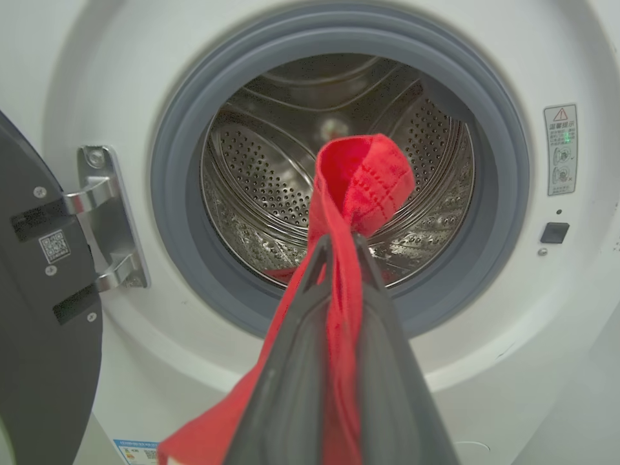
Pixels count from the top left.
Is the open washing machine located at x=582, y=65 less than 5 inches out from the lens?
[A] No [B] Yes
[A]
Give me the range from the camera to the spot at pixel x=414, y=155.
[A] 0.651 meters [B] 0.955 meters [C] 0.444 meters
[A]
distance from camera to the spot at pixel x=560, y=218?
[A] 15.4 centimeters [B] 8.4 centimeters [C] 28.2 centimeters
[C]
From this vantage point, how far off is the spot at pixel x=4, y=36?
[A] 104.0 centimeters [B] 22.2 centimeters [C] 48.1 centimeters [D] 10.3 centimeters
[B]
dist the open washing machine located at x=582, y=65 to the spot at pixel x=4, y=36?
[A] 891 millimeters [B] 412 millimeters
[B]
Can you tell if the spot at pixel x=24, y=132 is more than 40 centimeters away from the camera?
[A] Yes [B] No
[B]
